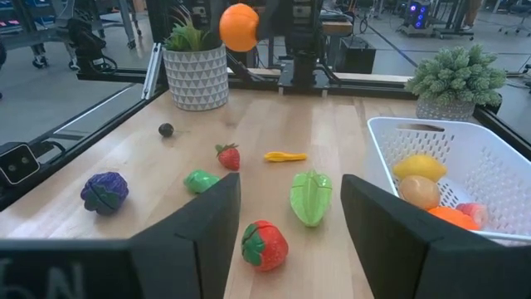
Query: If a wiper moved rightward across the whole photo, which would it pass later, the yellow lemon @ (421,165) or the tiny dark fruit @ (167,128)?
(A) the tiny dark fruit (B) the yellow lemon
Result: B
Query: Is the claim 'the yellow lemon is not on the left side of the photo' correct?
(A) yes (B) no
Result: A
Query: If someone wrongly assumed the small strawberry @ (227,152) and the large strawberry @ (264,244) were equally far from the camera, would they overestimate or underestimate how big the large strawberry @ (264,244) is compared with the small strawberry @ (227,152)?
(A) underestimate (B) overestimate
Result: B
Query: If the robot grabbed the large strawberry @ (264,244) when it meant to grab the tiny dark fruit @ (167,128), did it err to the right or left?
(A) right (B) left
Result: A
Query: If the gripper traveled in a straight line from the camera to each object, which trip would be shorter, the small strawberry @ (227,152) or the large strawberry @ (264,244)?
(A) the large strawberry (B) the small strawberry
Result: A
